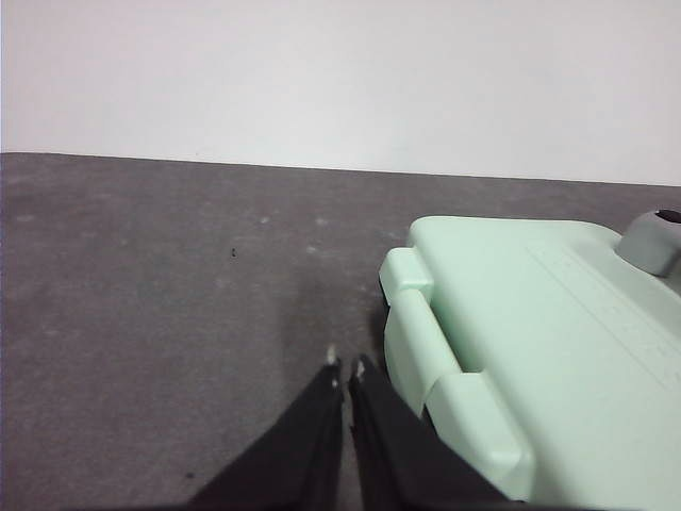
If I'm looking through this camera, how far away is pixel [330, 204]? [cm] Looking through the camera, pixel [330, 204] is about 59.3 centimetres away.
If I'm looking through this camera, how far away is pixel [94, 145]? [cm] Looking through the camera, pixel [94, 145] is about 66.0 centimetres away.
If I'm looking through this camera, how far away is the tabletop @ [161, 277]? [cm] Looking through the camera, the tabletop @ [161, 277] is about 40.8 centimetres away.
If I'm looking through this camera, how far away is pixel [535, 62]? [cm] Looking through the camera, pixel [535, 62] is about 69.8 centimetres away.
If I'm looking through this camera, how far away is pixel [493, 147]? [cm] Looking through the camera, pixel [493, 147] is about 75.2 centimetres away.
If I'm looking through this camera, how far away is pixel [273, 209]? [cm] Looking through the camera, pixel [273, 209] is about 56.2 centimetres away.
